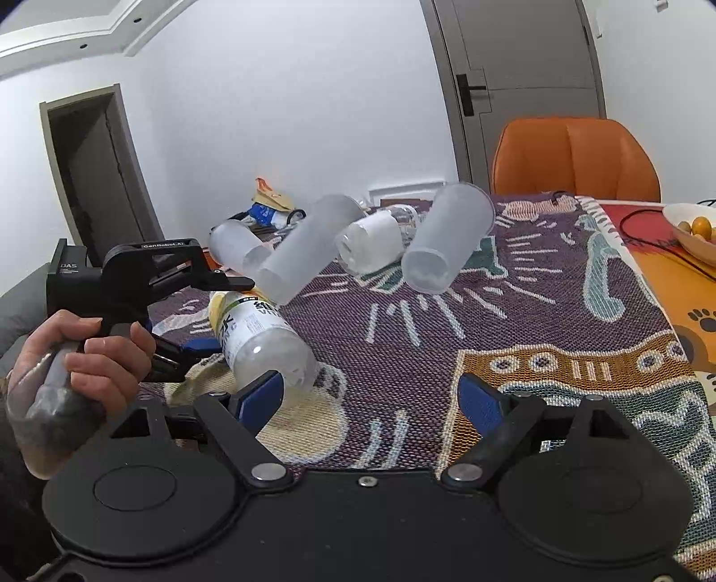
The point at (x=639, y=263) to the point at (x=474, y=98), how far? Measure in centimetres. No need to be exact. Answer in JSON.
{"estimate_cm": 151}
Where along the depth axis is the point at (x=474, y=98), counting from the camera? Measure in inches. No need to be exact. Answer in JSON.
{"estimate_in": 56}
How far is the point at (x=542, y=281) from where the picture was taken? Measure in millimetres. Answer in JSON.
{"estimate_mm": 303}
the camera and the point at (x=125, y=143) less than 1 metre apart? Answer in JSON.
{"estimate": false}
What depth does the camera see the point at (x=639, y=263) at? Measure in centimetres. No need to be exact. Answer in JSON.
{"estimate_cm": 30}
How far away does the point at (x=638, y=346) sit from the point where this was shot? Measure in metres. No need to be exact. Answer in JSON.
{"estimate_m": 0.18}
